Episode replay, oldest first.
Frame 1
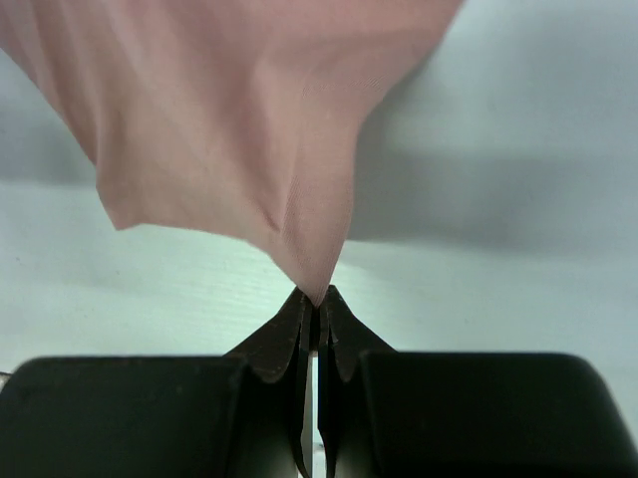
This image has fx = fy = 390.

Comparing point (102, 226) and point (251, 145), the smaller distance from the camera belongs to point (251, 145).
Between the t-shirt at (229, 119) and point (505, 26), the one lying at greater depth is the t-shirt at (229, 119).
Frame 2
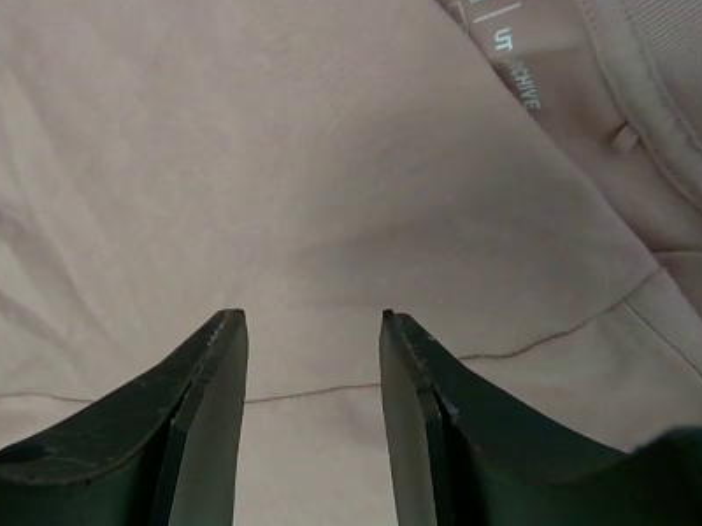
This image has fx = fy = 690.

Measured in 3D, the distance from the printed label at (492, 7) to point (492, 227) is 0.053 m.
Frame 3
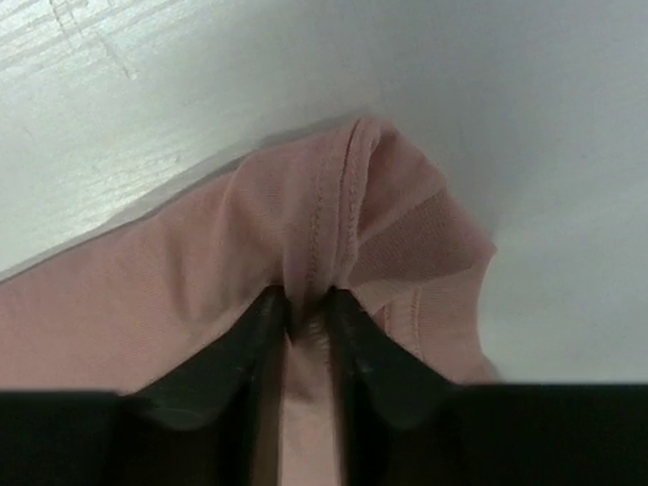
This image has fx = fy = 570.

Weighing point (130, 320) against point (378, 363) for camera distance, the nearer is point (378, 363).
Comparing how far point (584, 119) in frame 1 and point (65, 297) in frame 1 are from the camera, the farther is point (65, 297) in frame 1.
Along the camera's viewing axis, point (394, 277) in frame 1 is 0.192 m out.
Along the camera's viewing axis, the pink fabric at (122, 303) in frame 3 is 0.161 m out.
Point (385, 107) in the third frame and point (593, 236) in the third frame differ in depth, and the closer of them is point (385, 107) in the third frame.
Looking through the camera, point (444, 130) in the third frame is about 0.147 m away.
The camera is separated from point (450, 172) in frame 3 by 0.153 m.
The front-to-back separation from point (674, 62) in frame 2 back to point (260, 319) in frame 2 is 0.040 m.
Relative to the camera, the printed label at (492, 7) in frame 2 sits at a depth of 0.162 m.
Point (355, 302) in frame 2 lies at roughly 0.192 m from the camera.
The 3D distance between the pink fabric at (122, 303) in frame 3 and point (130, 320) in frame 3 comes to 0.006 m.
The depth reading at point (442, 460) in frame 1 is 0.029 m.
